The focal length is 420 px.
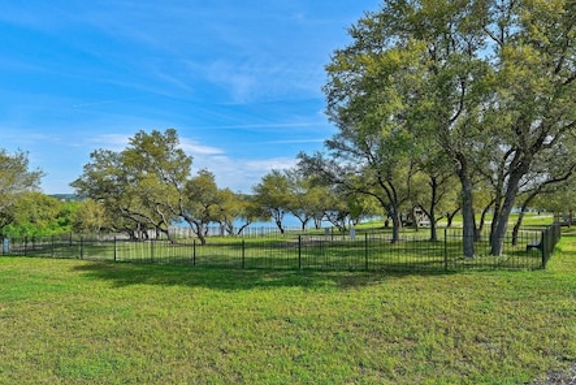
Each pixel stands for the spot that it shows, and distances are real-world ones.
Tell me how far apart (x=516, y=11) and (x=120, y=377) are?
1431 cm

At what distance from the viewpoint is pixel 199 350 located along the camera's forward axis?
21.2 feet

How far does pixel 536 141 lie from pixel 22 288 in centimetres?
1574

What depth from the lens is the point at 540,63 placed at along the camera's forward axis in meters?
11.3

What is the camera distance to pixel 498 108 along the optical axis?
1203cm

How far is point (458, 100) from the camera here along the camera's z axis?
12582 millimetres

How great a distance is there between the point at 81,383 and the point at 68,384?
0.50 feet

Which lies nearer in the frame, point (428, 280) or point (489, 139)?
point (428, 280)

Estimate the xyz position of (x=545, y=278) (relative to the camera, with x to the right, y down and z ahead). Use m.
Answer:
(6.13, 2.05, 10.10)

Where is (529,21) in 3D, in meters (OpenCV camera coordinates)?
(6.96, -4.93, 11.85)

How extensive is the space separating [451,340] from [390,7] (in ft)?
40.0

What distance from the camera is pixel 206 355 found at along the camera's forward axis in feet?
20.5

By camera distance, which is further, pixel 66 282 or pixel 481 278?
pixel 66 282

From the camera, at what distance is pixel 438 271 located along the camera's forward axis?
1190cm

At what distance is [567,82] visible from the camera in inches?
458

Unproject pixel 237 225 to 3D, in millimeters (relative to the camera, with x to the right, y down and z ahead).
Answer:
(-6228, 4014, 51799)

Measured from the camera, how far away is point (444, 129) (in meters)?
12.7

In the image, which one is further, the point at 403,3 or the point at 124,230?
the point at 124,230

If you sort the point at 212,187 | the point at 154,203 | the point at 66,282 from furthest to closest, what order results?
the point at 212,187 → the point at 154,203 → the point at 66,282

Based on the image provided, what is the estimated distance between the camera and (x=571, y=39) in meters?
11.5

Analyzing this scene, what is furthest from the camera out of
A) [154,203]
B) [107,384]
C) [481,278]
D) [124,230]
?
[124,230]

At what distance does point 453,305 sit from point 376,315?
1632 mm

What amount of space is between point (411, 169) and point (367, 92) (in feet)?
41.3
